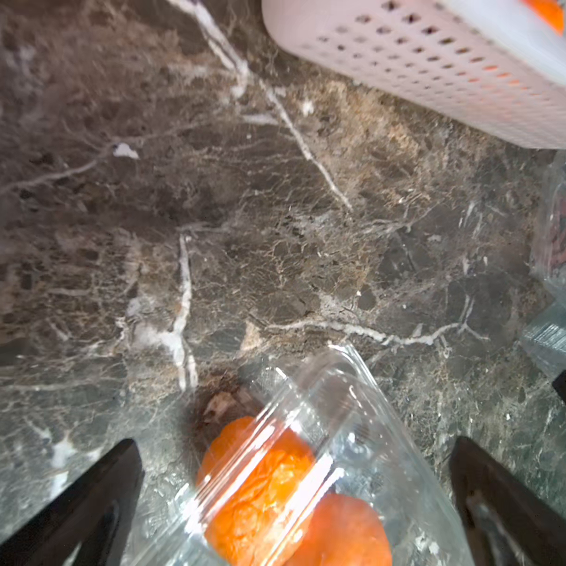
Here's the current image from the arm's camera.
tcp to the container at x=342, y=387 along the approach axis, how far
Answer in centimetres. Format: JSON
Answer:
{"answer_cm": 9.2}
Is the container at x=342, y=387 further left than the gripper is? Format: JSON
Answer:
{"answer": false}
